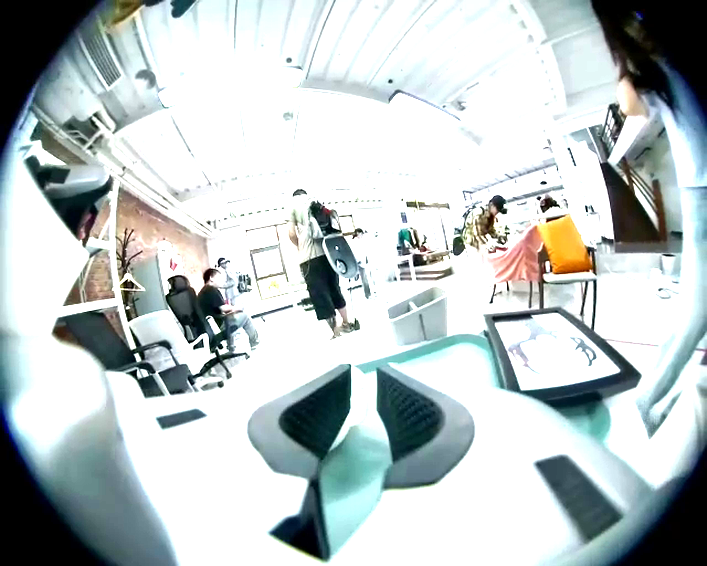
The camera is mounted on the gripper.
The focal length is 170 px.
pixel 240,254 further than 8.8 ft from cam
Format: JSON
{"result": true}
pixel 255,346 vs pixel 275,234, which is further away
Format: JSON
{"result": "pixel 275,234"}
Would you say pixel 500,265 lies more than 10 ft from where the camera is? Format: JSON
{"result": false}
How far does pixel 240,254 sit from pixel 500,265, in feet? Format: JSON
{"result_ft": 18.6}
